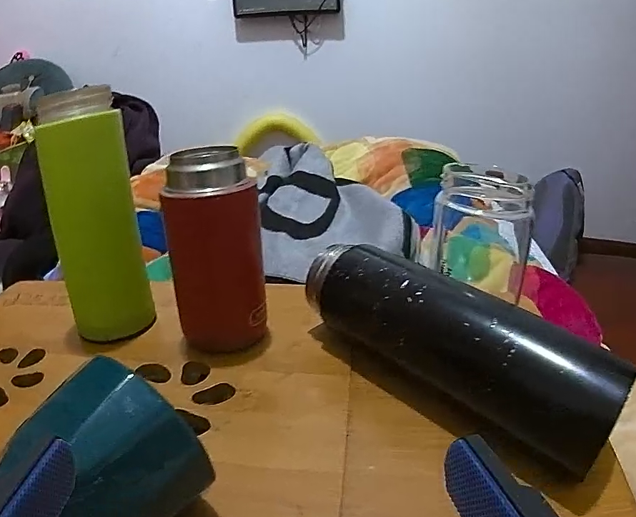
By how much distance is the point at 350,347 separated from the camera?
0.29 m

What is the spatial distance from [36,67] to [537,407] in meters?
2.13

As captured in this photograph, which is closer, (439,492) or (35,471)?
(35,471)

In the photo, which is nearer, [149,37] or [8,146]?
[8,146]

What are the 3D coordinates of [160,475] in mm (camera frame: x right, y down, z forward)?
(-53, 74, 132)

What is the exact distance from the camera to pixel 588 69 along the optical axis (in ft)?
5.09

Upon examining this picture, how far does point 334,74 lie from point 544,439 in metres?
1.71

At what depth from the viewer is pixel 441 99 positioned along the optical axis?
5.543ft

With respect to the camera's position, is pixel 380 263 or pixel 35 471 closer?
pixel 35 471

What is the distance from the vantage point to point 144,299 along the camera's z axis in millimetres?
308

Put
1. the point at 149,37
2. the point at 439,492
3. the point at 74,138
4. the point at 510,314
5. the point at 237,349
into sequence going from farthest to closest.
the point at 149,37 → the point at 237,349 → the point at 74,138 → the point at 510,314 → the point at 439,492

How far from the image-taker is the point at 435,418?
0.23 metres

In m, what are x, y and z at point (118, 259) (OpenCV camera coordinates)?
(-0.138, -0.002, 0.285)

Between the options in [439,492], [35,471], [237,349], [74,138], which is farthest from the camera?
[237,349]

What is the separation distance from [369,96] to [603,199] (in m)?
1.22

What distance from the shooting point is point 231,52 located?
1.65 m

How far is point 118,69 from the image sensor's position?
5.488ft

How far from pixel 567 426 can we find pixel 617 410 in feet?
0.09

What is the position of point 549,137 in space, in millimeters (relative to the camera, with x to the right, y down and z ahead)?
(1029, -553, 1711)

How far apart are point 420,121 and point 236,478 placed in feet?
5.76

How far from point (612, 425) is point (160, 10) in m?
1.95

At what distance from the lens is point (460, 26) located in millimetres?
1546

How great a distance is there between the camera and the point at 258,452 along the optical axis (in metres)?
0.20
